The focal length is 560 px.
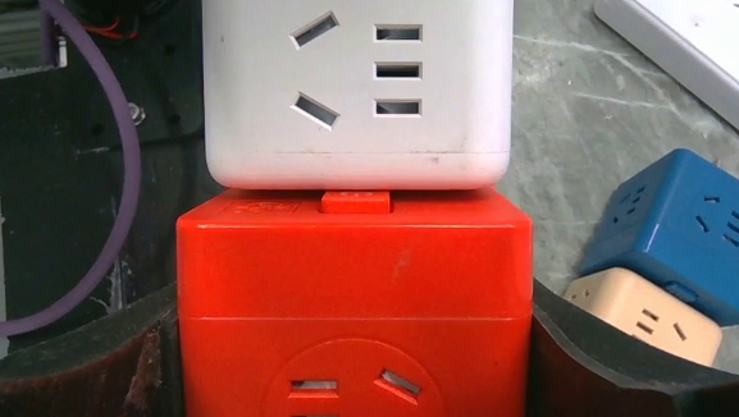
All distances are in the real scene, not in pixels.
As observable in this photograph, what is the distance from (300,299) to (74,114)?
0.265 m

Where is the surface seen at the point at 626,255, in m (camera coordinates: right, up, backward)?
(0.113, -0.020, -0.241)

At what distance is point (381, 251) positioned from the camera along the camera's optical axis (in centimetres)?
8.9

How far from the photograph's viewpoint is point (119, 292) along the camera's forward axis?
11.26 inches

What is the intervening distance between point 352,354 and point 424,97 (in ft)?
0.147

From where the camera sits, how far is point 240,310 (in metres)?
0.091

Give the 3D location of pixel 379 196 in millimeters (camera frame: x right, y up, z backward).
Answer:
(2, 2, -98)

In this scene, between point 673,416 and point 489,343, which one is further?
point 489,343

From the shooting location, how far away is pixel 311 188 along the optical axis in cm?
10.2

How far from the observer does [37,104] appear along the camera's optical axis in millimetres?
302

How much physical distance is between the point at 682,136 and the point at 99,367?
0.326 meters

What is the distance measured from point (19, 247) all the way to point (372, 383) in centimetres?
26.6

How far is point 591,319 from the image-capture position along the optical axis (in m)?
0.096

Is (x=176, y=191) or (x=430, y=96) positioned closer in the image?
(x=430, y=96)

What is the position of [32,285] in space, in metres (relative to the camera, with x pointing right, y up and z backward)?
(-0.170, -0.039, -0.285)

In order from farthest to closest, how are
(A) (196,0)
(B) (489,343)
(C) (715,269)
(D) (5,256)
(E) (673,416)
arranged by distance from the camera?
(A) (196,0), (D) (5,256), (C) (715,269), (B) (489,343), (E) (673,416)

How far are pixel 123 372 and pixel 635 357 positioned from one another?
0.234 ft

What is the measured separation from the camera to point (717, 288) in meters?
0.229

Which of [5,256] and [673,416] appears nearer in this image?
[673,416]

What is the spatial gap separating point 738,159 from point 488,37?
28.7cm

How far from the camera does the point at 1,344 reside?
11.03 inches

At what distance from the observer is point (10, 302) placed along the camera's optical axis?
28.4cm

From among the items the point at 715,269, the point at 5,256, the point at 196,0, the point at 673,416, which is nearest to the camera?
the point at 673,416
